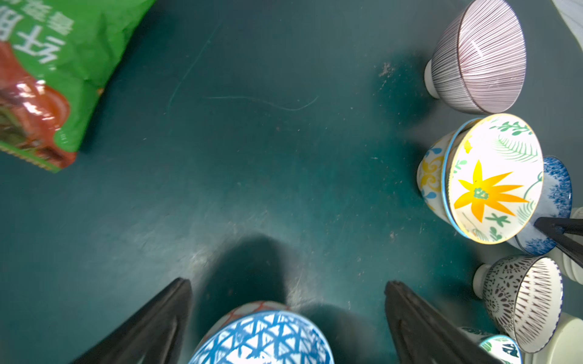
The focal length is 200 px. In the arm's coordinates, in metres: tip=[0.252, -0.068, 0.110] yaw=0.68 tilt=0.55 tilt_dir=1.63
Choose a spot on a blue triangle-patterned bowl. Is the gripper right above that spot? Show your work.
Blue triangle-patterned bowl: pixel (261, 337)
Going straight down, the gripper lands at: (253, 232)
Error right in the picture ~ -0.003 m
Error up in the picture ~ -0.058 m
Picture right, in the arm's axes = (cos(yaw), sin(yaw)) = (cos(0.68), sin(0.68)) = (0.778, 0.629)
Picture up, in the arm's axes = (-sin(yaw), cos(yaw)) = (-0.629, 0.778)
Move = error right * picture right + error up * picture up = -0.003 * (0.778, 0.629) + (-0.058) * (-0.629, 0.778) = (0.034, -0.047) m
Goal = tip + move = (0.252, -0.068) + (0.034, -0.047) = (0.286, -0.115) m
Distance to move = sqrt(0.034**2 + (-0.047)**2) = 0.058 m
Lined up (within 0.02 m)? 0.058 >= 0.02, so no
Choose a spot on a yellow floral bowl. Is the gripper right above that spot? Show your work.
Yellow floral bowl: pixel (492, 180)
Going straight down, the gripper lands at: (253, 232)
Error right in the picture ~ 0.269 m
Error up in the picture ~ 0.043 m
Picture right, in the arm's axes = (cos(yaw), sin(yaw)) = (cos(0.68), sin(0.68)) = (0.778, 0.629)
Picture up, in the arm's axes = (-sin(yaw), cos(yaw)) = (-0.629, 0.778)
Move = error right * picture right + error up * picture up = 0.269 * (0.778, 0.629) + 0.043 * (-0.629, 0.778) = (0.182, 0.203) m
Goal = tip + move = (0.252, -0.068) + (0.182, 0.203) = (0.434, 0.135) m
Distance to move = sqrt(0.182**2 + 0.203**2) = 0.273 m
Lined up (within 0.02 m)? 0.273 >= 0.02, so no
